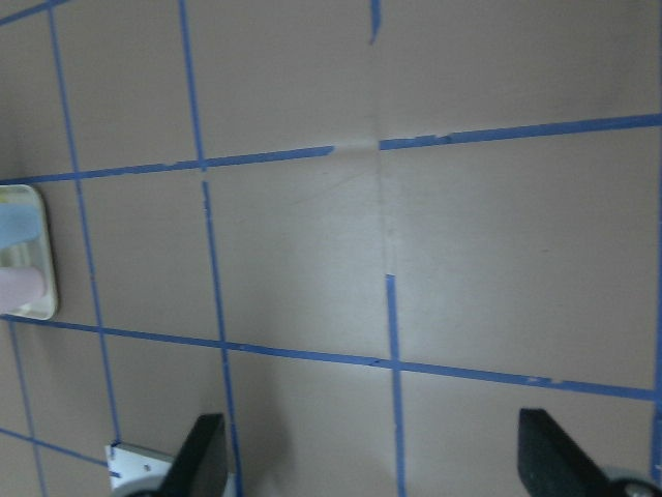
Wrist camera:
What's the depth of pixel column 44, row 87 in this frame? 70.2 cm.
Which of pixel column 581, row 145 or pixel column 101, row 466 is the shorter distance from the camera? Pixel column 581, row 145.
Ranking pixel column 553, row 270 and pixel column 142, row 266 by distance from the camera, which comes out farther? Pixel column 142, row 266.
How much distance lies between pixel column 44, row 87 and pixel column 553, row 270, point to point? 72.9 cm.
Does pixel column 355, row 359 sit beyond the 90 cm mark from the camera? No.
How far are pixel column 581, row 145 and pixel column 101, row 466 from each other? 85.3 cm.
I'm wondering how far pixel column 355, row 359 is from pixel column 534, row 367. 19.2 cm.
camera to pixel column 534, row 367 distance pls 46.4 cm.
